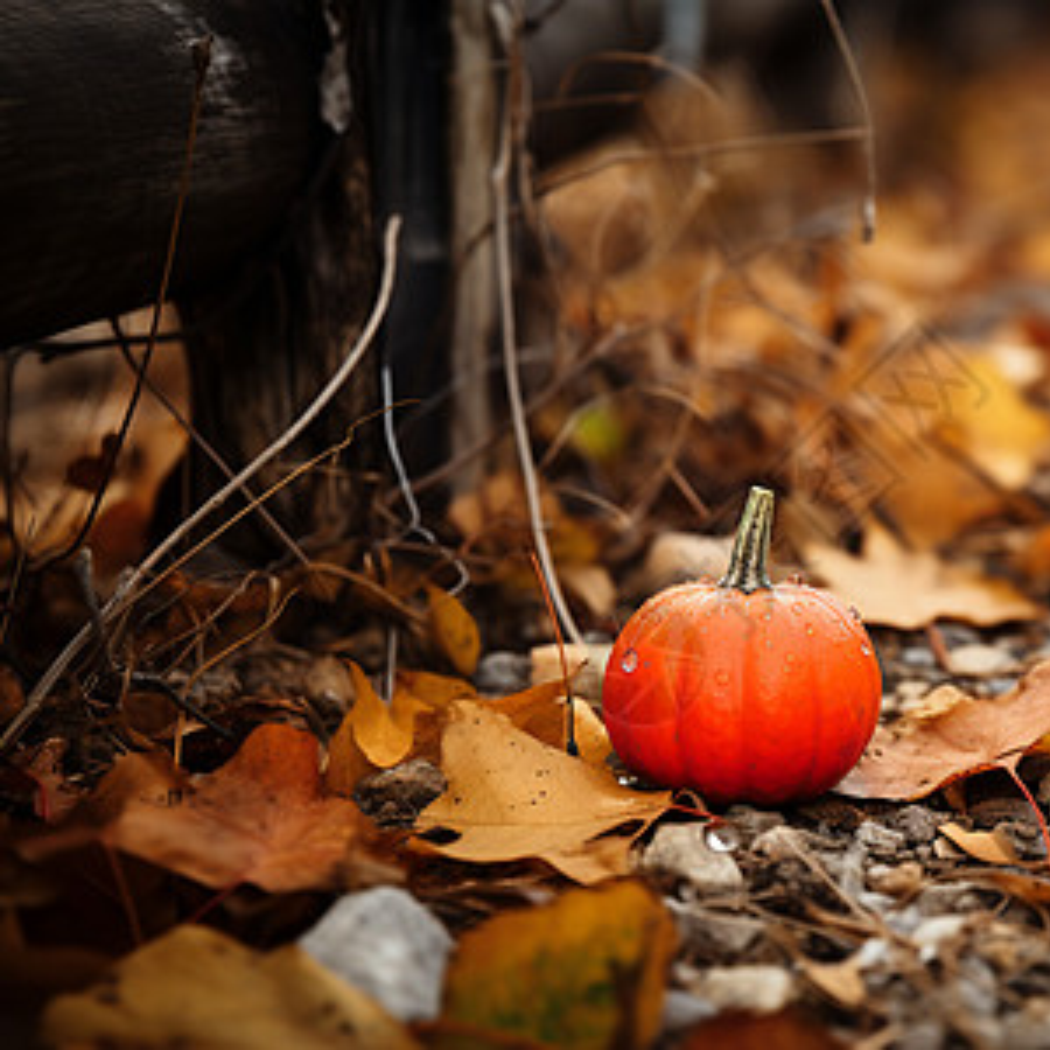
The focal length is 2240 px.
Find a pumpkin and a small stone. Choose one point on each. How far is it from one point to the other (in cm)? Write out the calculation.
Pumpkin: at (743, 684), depth ≈ 68.6 cm
Small stone: at (386, 950), depth ≈ 59.6 cm
Offset in the image plane ≈ 11.3 cm
Depth offset = 68.6 − 59.6 = 9.0 cm
Total distance = √(offset in the image plane² + depth offset²) = √(11.3² + 9.0²) = 14.4 cm
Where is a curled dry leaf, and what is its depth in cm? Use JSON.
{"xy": [250, 820], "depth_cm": 64.0}
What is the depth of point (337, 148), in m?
0.782
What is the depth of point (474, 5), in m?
0.837
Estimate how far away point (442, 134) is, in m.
0.849
